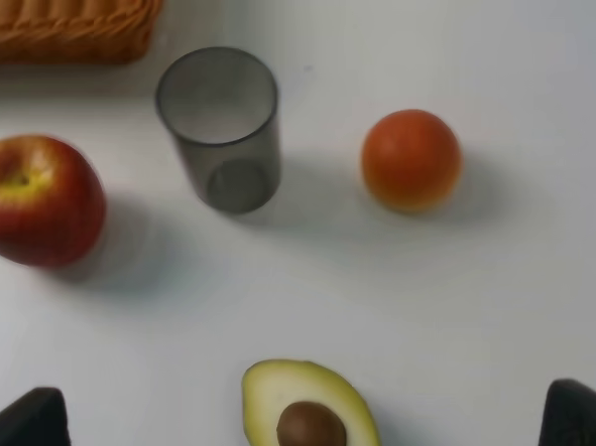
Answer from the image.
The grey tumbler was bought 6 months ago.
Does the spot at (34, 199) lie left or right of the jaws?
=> left
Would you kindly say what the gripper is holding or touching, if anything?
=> The gripper is not holding or touching anything.
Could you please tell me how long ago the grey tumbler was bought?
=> 6 months ago
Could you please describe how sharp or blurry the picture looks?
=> Slightly soft and blurry
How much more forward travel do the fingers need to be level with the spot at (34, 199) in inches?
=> 9
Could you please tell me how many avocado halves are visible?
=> One avocado half
